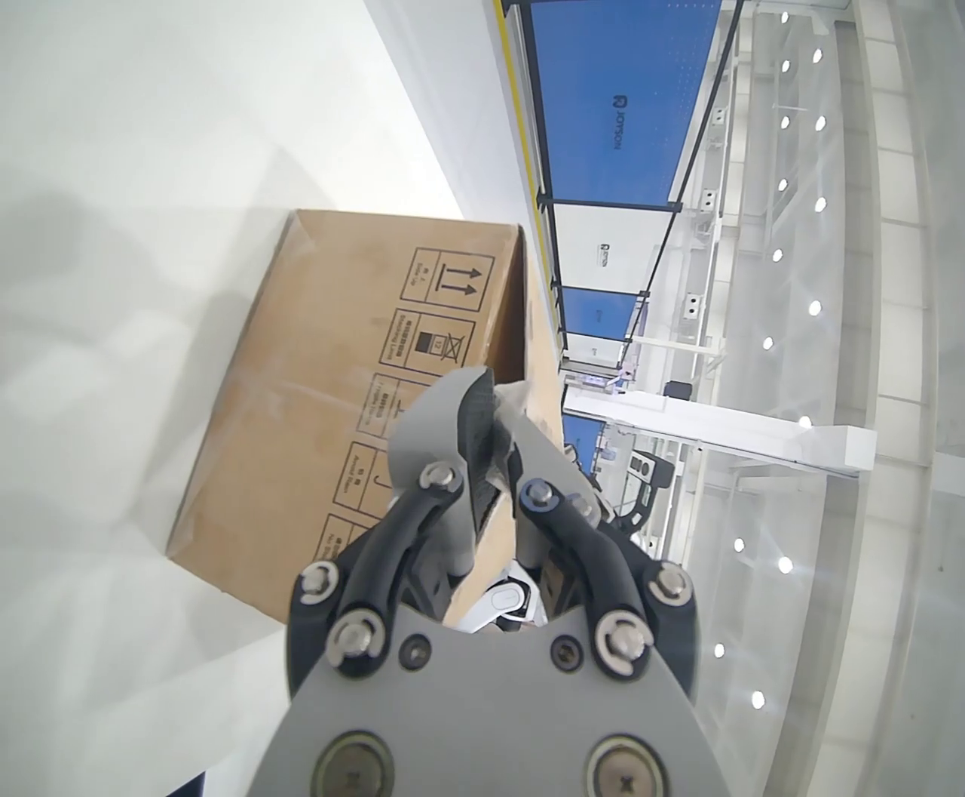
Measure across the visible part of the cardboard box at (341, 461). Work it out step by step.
Physical size ~ 22.8 cm
Opposite edges: (279, 619), (436, 220)
Apparent size = sqrt((436 - 279)**2 + (619 - 220)**2) = 429 px
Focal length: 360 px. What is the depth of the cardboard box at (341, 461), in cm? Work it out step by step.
Depth = focal length * physical size / apparent size = 360 * 22.8 / 429 = 19.1 cm
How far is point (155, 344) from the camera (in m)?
0.18
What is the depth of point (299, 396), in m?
0.20
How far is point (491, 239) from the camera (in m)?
0.20
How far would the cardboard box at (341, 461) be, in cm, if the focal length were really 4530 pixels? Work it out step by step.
Depth = focal length * physical size / apparent size = 4530 * 22.8 / 429 = 240.8 cm
